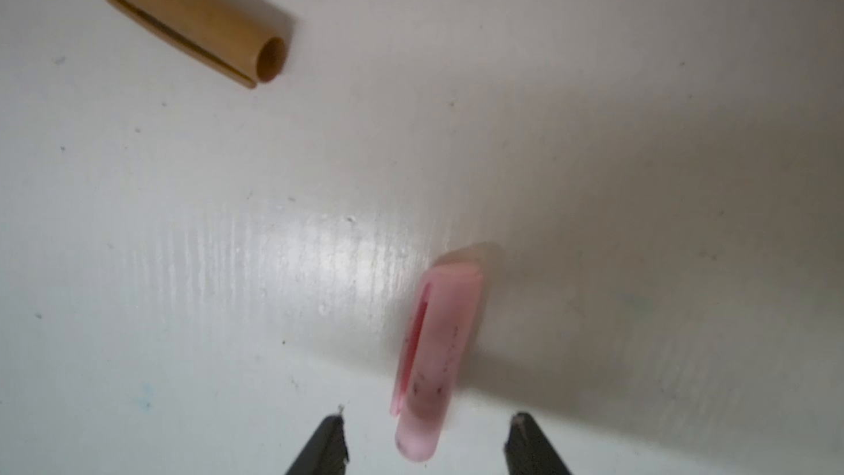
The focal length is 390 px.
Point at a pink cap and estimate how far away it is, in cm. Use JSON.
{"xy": [438, 343], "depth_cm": 11.0}
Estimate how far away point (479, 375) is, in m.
0.12
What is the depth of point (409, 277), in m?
0.11
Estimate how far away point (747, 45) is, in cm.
8.7
